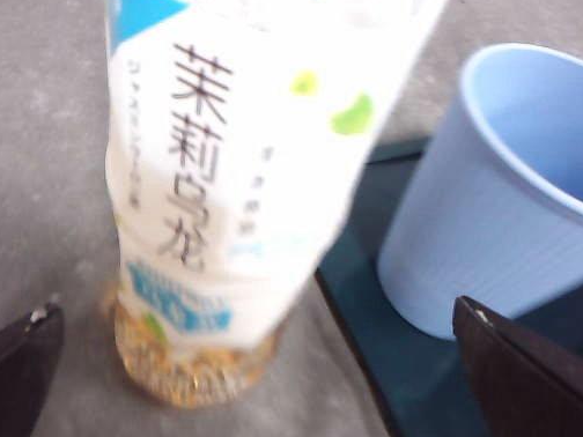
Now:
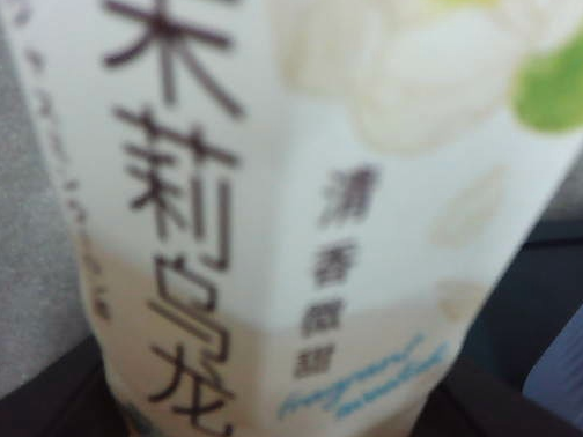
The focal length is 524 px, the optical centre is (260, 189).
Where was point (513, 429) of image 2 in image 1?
on the gripper
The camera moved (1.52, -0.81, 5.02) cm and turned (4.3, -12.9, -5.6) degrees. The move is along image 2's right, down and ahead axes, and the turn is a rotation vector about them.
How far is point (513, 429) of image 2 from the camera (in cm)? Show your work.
In image 1: it moves with the camera, so can't triangulate
Estimated depth ≈ 7.1 cm
